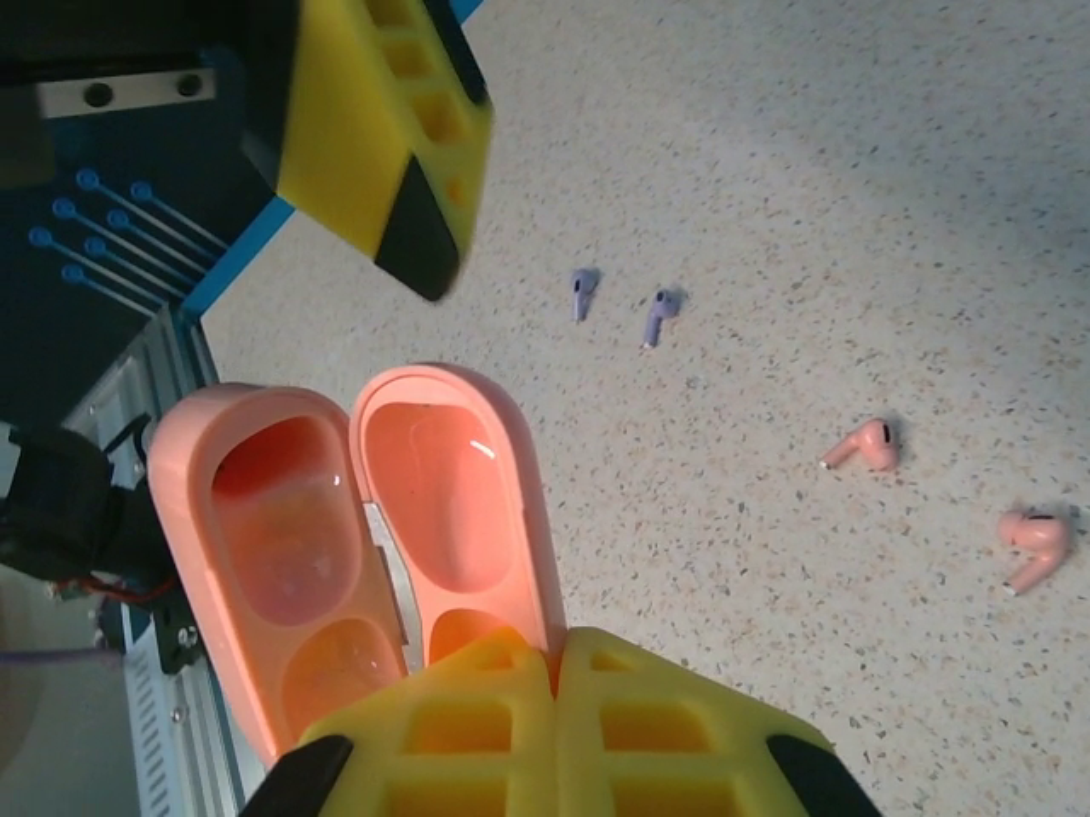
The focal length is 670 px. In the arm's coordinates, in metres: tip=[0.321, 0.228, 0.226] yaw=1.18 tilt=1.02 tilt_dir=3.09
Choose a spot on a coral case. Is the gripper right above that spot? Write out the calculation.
Coral case: pixel (445, 494)
Spot straight below the gripper: (557, 662)
Error right in the picture: about -0.006 m
Error up in the picture: about 0.019 m
Picture right, in the arm's axes = (cos(yaw), sin(yaw)) = (cos(1.18), sin(1.18)) = (0.381, 0.925)
Picture up, in the arm's axes = (-sin(yaw), cos(yaw)) = (-0.925, 0.381)
Move = error right * picture right + error up * picture up = -0.006 * (0.381, 0.925) + 0.019 * (-0.925, 0.381) = (-0.020, 0.002) m
Goal = tip + move = (0.321, 0.228) + (-0.020, 0.002) = (0.301, 0.230) m
Distance to move = sqrt((-0.020)^2 + 0.002^2) = 0.02010 m
Lined up (within 0.02 m)? 0.02010 >= 0.02, so no
